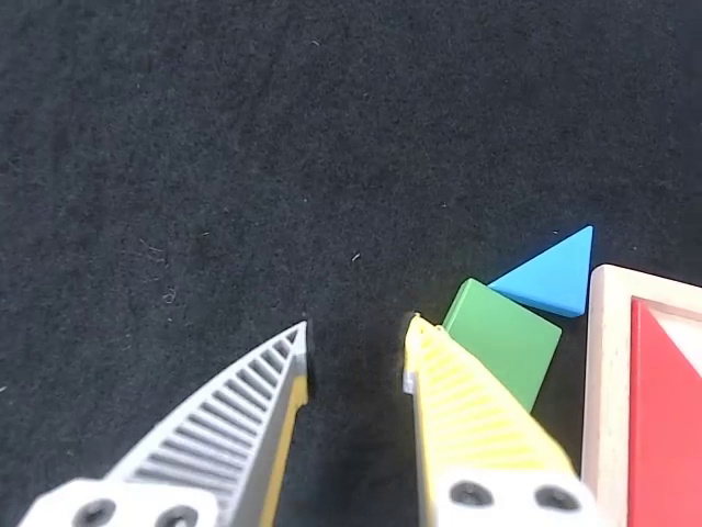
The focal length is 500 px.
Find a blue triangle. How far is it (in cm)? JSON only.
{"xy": [552, 282], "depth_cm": 17.2}
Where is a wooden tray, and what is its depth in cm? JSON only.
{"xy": [607, 385], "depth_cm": 16.1}
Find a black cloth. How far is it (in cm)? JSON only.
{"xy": [219, 132], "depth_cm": 18.2}
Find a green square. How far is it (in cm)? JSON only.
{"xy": [505, 344], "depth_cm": 15.9}
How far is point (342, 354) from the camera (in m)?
0.162
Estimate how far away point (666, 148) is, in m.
0.203
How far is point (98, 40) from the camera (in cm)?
18.8
